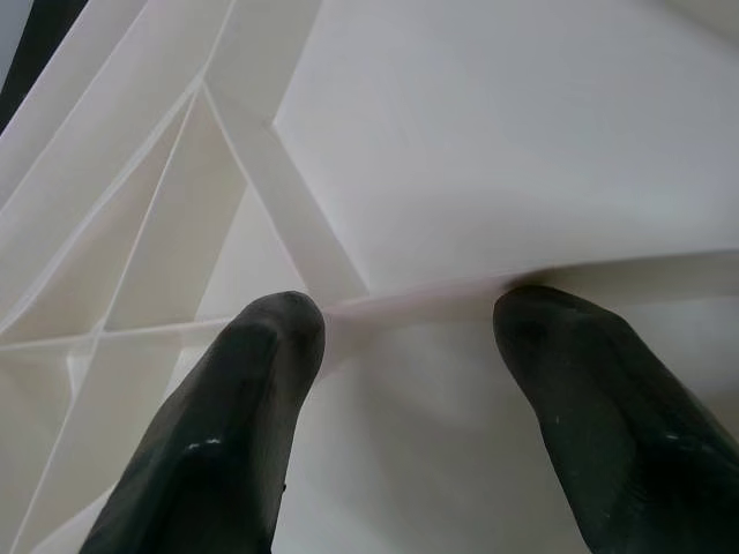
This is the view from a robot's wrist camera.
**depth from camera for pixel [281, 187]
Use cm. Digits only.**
15.6

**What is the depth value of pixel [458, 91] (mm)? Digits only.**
127

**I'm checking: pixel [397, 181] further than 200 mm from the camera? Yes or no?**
no

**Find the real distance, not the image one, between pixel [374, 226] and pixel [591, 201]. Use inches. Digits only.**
2.2

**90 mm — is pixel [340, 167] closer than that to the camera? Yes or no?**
no

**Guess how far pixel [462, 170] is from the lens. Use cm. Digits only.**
12.3

